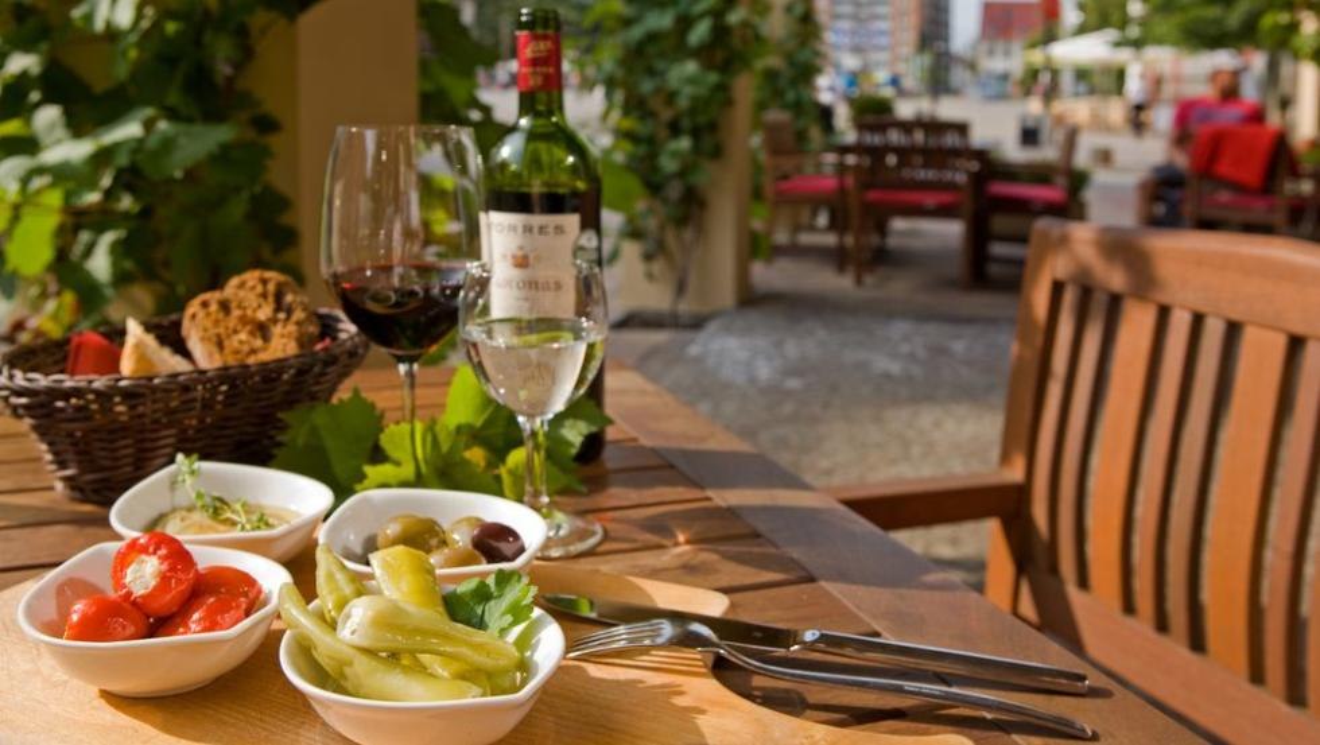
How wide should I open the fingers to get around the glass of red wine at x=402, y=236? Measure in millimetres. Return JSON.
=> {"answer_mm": 78}
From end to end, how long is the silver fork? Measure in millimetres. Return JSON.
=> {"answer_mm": 210}
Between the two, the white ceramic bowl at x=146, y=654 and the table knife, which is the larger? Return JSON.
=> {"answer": "table knife"}
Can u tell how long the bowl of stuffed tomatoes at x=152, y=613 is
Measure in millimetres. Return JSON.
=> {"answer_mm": 97}
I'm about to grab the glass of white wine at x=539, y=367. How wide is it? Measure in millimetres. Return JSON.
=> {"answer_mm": 60}
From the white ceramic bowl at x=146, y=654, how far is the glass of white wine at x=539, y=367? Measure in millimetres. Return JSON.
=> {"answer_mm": 268}
